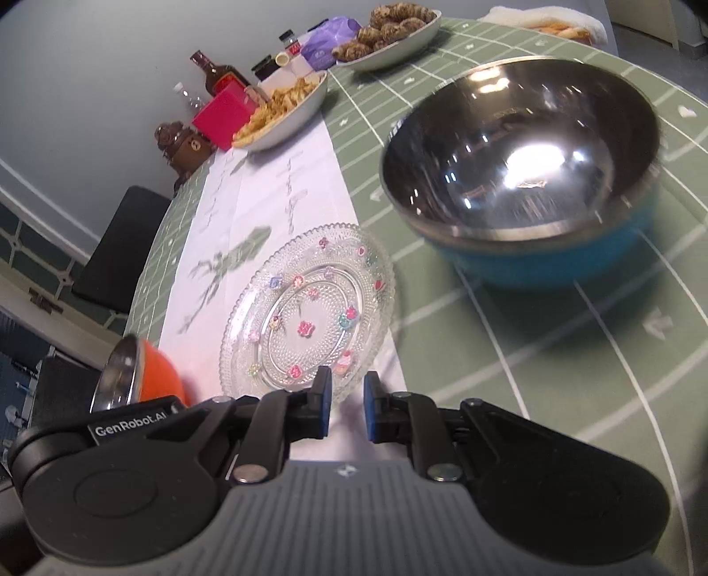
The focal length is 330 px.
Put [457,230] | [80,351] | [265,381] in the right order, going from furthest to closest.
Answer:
[80,351]
[265,381]
[457,230]

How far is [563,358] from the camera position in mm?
122

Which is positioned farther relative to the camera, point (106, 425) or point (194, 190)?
point (194, 190)

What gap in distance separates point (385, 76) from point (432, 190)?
36.1 centimetres

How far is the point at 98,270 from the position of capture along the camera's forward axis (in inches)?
23.23

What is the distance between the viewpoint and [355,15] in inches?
26.49

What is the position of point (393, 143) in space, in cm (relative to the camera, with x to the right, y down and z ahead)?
(2.1, -7.6, 14.9)

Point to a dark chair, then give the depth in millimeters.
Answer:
(119, 257), 644 millimeters

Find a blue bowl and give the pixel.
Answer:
(526, 177)

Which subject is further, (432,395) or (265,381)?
(265,381)

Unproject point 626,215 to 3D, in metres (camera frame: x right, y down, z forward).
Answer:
(0.082, -0.025, 0.070)

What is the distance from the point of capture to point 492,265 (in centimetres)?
10.6

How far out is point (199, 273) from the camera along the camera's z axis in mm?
397

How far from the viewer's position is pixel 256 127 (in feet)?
1.524

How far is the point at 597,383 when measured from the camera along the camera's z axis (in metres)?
0.108

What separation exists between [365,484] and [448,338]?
119mm

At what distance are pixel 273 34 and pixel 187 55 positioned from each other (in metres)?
0.250

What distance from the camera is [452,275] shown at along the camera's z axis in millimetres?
180

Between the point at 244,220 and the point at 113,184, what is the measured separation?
2.928 feet
